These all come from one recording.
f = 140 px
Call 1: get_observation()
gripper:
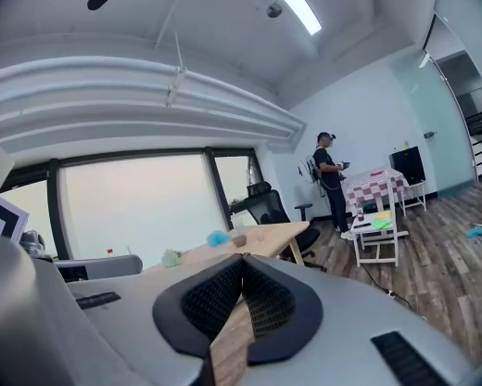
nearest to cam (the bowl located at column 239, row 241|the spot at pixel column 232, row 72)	bowl located at column 239, row 241
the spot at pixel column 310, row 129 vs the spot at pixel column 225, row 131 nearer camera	spot at pixel column 225, row 131
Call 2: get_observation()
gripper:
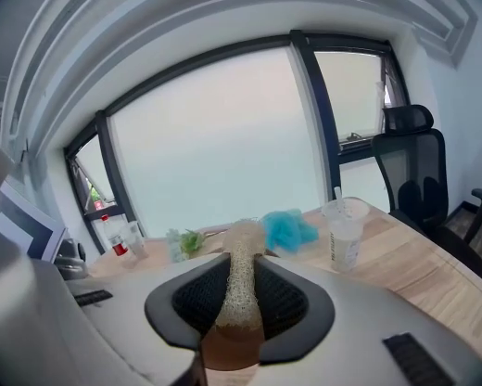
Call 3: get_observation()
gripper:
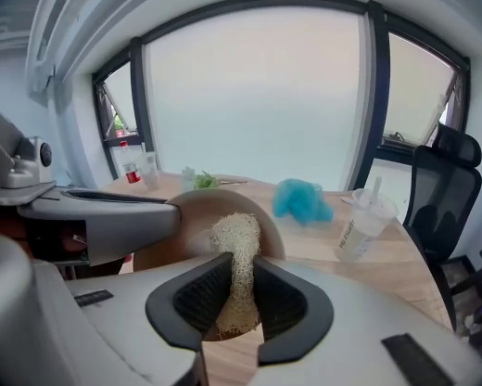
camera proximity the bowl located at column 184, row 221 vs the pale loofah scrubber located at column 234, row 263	pale loofah scrubber
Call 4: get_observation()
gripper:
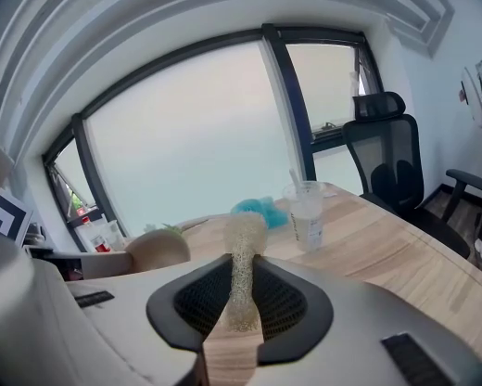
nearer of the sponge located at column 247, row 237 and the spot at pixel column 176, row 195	sponge located at column 247, row 237
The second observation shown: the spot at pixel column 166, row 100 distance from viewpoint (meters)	0.8
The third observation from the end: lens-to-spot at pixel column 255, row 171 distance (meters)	0.9
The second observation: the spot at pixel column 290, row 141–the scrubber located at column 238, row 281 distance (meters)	0.9
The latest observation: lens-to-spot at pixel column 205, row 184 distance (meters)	0.9
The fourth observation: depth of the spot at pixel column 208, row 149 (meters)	0.9
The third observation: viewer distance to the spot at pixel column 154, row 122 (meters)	1.0
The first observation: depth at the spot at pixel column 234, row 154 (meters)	2.0
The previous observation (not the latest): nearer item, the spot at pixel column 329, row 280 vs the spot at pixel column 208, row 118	spot at pixel column 329, row 280
